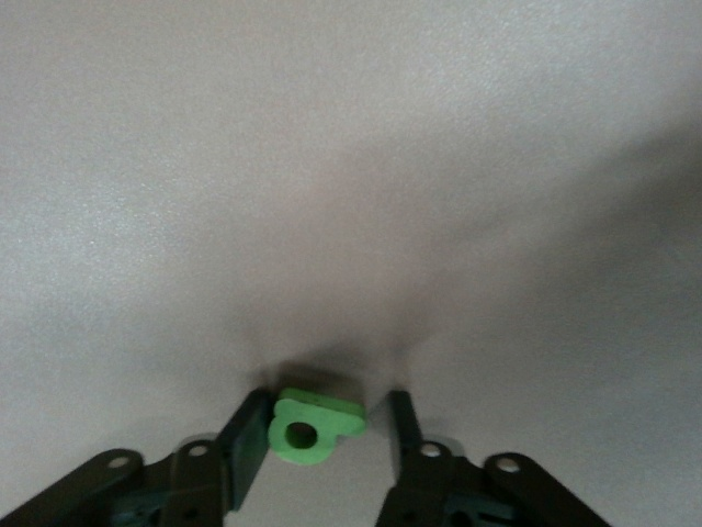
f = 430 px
sensor-to-spot at pixel (580, 75) distance: 13.2 centimetres
estimated depth of the spot at pixel (562, 365): 15.0 centimetres
the spot at pixel (349, 91) depth value: 13.4 centimetres
